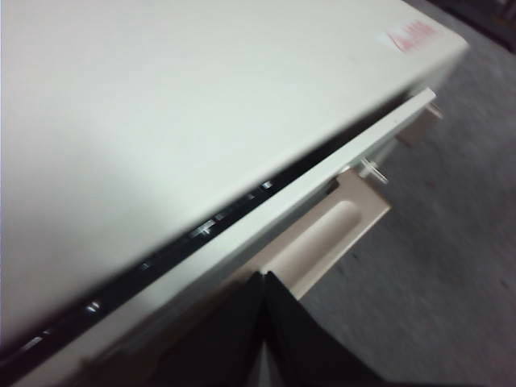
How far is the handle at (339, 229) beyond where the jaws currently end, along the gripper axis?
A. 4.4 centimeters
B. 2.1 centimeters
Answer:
B. 2.1 centimeters
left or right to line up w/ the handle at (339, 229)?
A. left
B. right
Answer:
B. right
